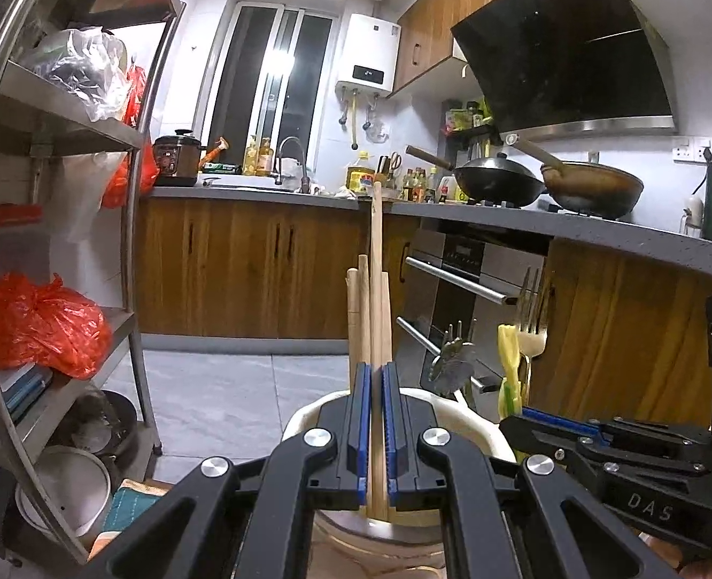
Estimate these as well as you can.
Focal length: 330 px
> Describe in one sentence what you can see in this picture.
A black gripper has its jaws around wooden sticks in a pale container, with forks and other utensils to the right, a metal shelf with red plastic bags on the left, and a counter with wooden cabinets and two pans behind.
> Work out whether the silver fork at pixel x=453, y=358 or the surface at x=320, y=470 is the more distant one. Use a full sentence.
Measured from the camera, the farther of the silver fork at pixel x=453, y=358 and the surface at x=320, y=470 is the silver fork at pixel x=453, y=358.
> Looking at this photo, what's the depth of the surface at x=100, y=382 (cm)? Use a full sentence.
Along the camera's viewing axis, the surface at x=100, y=382 is 103.3 centimetres out.
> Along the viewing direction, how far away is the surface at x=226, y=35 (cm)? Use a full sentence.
Along the camera's viewing axis, the surface at x=226, y=35 is 164.7 centimetres out.
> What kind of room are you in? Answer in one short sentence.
I am in a kitchen.
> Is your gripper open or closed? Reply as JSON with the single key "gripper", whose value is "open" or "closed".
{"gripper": "closed"}
